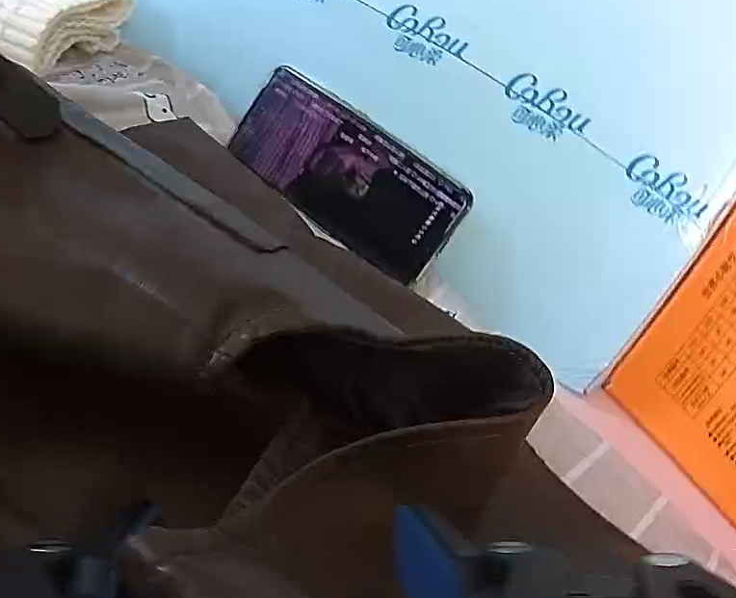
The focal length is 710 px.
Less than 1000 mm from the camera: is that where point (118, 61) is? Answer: yes
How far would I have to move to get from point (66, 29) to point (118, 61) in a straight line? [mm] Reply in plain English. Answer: Measured point to point, point (66, 29) and point (118, 61) are 60 mm apart.
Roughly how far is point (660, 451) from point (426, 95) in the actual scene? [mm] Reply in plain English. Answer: The distance from point (660, 451) to point (426, 95) is 279 mm.
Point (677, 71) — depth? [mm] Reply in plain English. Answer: Point (677, 71) is at a depth of 379 mm.
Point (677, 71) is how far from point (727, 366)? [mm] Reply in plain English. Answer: The real-world distance between point (727, 366) and point (677, 71) is approximately 191 mm.
